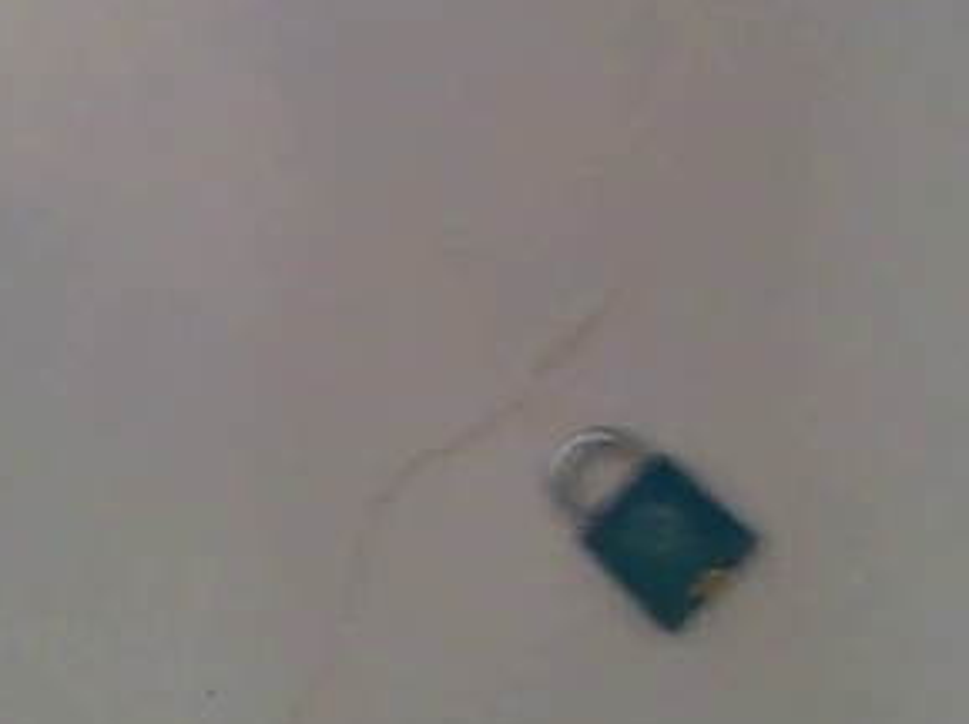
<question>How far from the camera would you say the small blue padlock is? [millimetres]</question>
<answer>247 millimeters.</answer>
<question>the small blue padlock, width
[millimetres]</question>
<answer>24 millimeters.</answer>
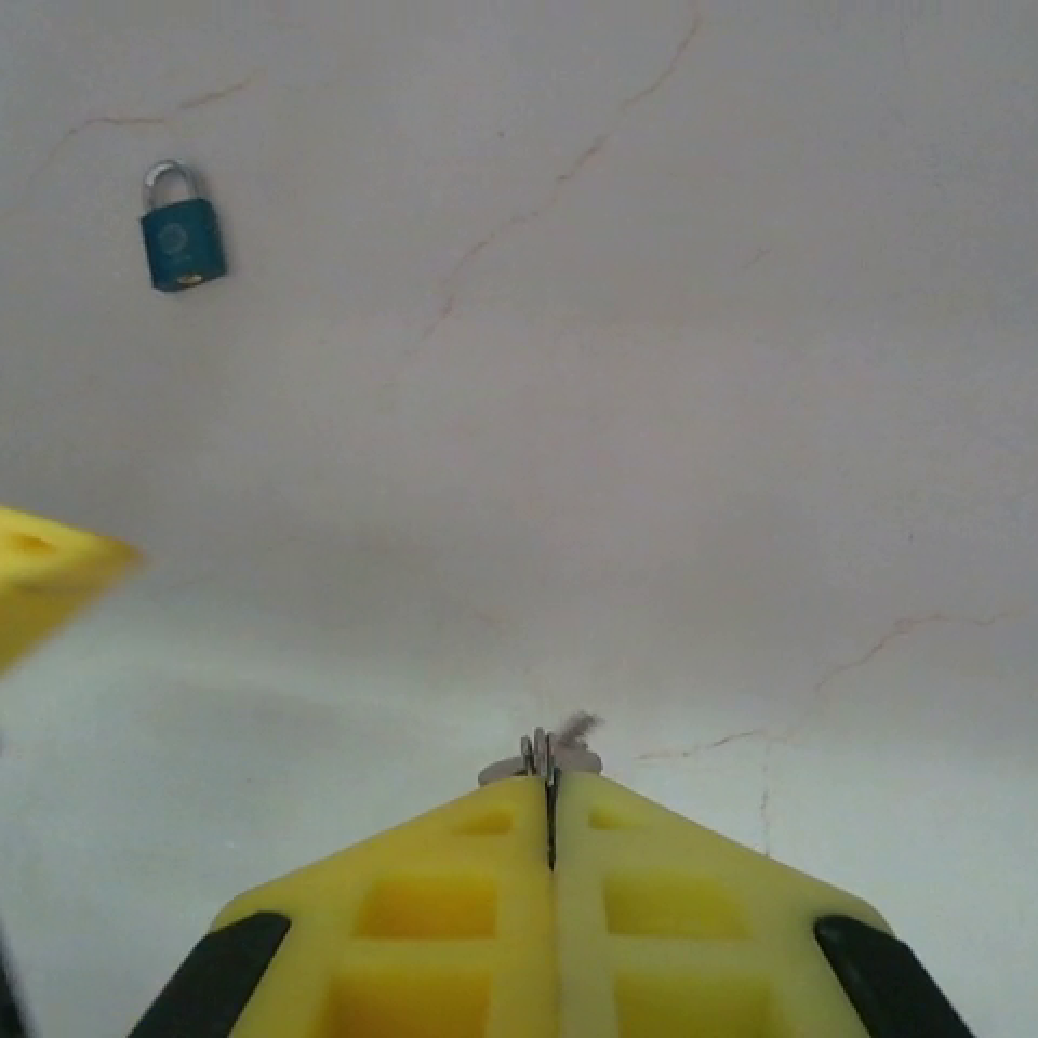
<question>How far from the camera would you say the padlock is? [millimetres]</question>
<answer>277 millimeters.</answer>
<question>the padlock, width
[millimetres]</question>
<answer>24 millimeters.</answer>
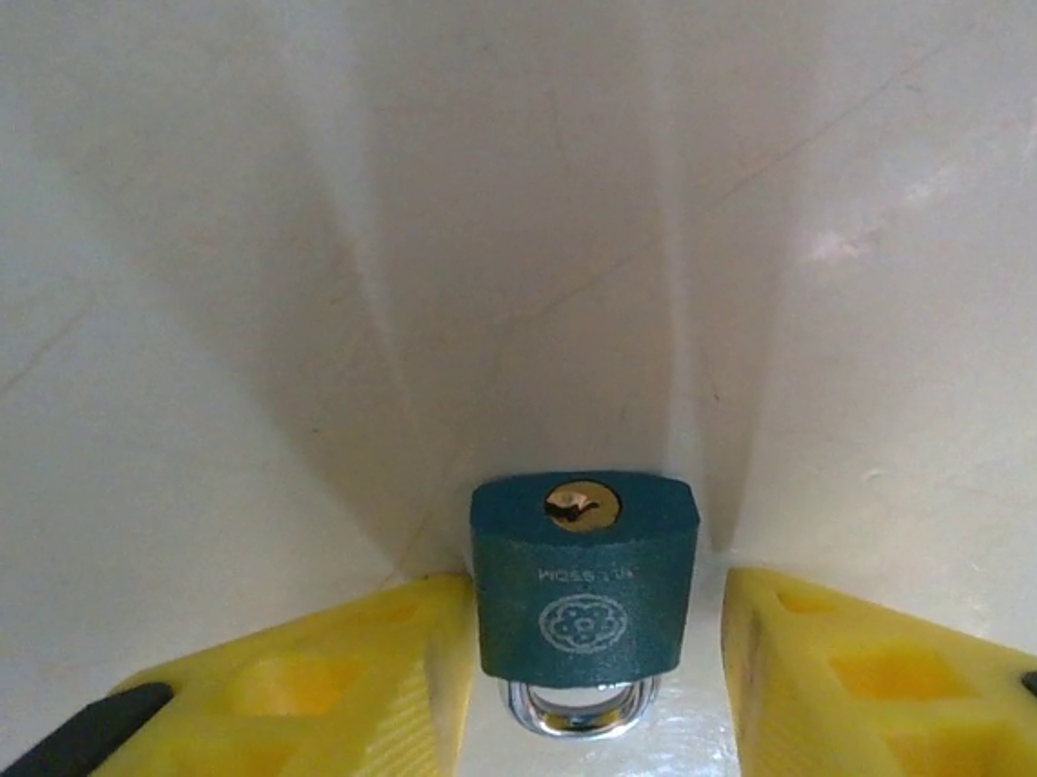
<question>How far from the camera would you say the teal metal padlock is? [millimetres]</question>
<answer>73 millimeters.</answer>
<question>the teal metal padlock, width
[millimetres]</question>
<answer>23 millimeters.</answer>
